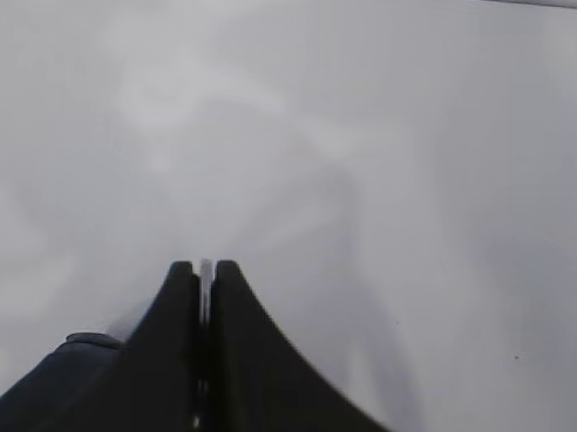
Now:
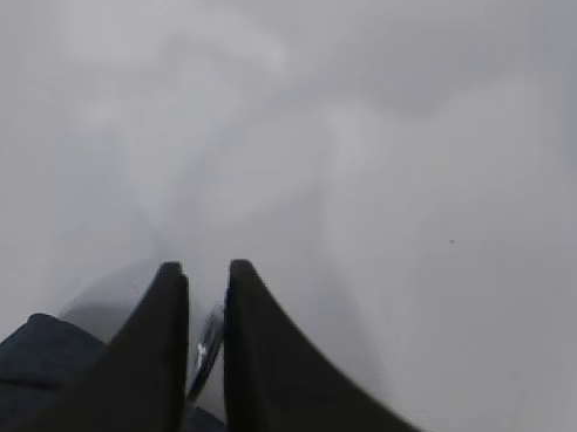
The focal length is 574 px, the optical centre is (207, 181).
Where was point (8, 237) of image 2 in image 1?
[35, 299]
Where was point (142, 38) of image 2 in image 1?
[161, 141]
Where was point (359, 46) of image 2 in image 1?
[331, 159]
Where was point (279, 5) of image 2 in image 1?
[271, 124]
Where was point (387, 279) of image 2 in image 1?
[354, 338]
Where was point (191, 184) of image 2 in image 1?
[198, 258]
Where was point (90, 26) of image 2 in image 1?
[118, 130]
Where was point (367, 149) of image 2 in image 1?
[338, 236]
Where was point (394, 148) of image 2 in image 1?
[358, 236]
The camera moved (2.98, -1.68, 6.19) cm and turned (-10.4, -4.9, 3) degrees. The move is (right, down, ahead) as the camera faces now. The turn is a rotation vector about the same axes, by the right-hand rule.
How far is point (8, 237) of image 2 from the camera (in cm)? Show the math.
Match in image 1: (35, 299)
Lens distortion: small
Without the rotation = (35, 299) rotated by (10.4, 4.9, -3) degrees = (94, 199)
Shift in x = 94 - 8 = 86 px
Pixels from centre = 94 - 207 = -113 px
Depth = (focal length × move right - pixels from centre × move ahead) / shift = (574 × 2.98 - (-113) × 6.19) / 86 = (1710.52 - (-699.47)) / 86 = 2409.99 / 86 = 28.0 cm
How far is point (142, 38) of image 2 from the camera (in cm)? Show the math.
Match in image 1: (161, 141)
Lens distortion: small
Without the rotation = (161, 141) rotated by (10.4, 4.9, -3) degrees = (205, 35)
Shift in x = 205 - 142 = 63 px
Pixels from centre = 205 - 207 = -2 px
Depth = (focal length × move right - pixels from centre × move ahead) / shift = (574 × 2.98 - (-2) × 6.19) / 63 = (1710.52 - (-12.38)) / 63 = 1722.9 / 63 = 27.3 cm
